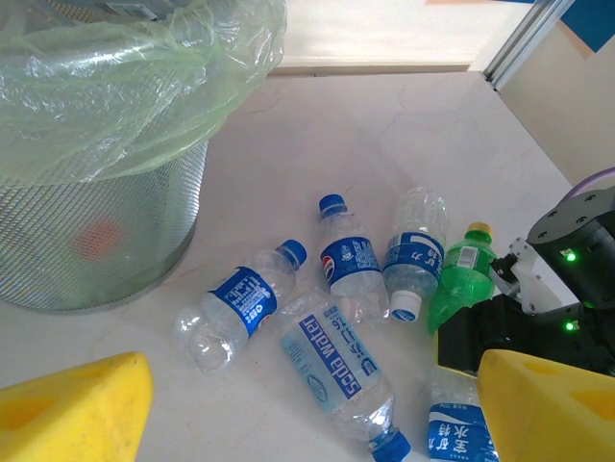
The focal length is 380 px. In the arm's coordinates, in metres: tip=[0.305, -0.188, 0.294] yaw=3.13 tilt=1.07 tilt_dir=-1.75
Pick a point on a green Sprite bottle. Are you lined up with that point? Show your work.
Green Sprite bottle: pixel (466, 284)
Spot straight below the gripper: (221, 452)
Offset right in the image ~ 0.235 m
Offset up in the image ~ 0.156 m
Image right, in the arm's axes = (cos(yaw), sin(yaw)) = (cos(3.13), sin(3.13)) = (-1.000, 0.012)
Image up, in the arm's axes = (-sin(yaw), cos(yaw)) = (-0.012, -1.000)
Move = offset right * image right + offset up * image up = 0.235 * (-1.000, 0.012) + 0.156 * (-0.012, -1.000) = (-0.237, -0.153) m
New position = tip + move = (0.305, -0.188) + (-0.237, -0.153) = (0.068, -0.341) m
Distance to move = sqrt((-0.237)**2 + (-0.153)**2) = 0.282 m
Lined up (within 0.02 m)? 0.282 >= 0.02, so no
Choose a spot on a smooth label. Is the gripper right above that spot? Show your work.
Smooth label: pixel (246, 293)
Spot straight below the gripper: (221, 452)
Offset right in the image ~ 0.002 m
Offset up in the image ~ 0.117 m
Image right, in the arm's axes = (cos(yaw), sin(yaw)) = (cos(3.13), sin(3.13)) = (-1.000, 0.012)
Image up, in the arm's axes = (-sin(yaw), cos(yaw)) = (-0.012, -1.000)
Move = offset right * image right + offset up * image up = 0.002 * (-1.000, 0.012) + 0.117 * (-0.012, -1.000) = (-0.003, -0.117) m
New position = tip + move = (0.305, -0.188) + (-0.003, -0.117) = (0.302, -0.305) m
Distance to move = sqrt((-0.003)**2 + (-0.117)**2) = 0.117 m
Lined up (within 0.02 m)? 0.117 >= 0.02, so no
